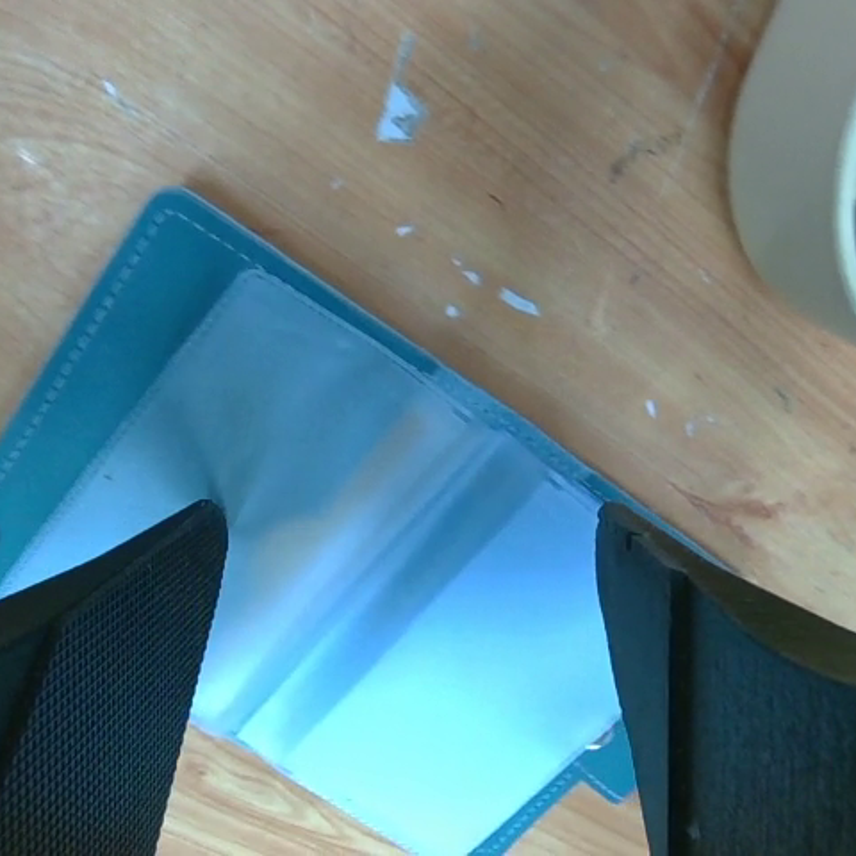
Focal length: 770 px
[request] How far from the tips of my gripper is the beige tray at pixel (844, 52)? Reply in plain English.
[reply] The beige tray at pixel (844, 52) is located 10.4 centimeters from the end effector's fingertips.
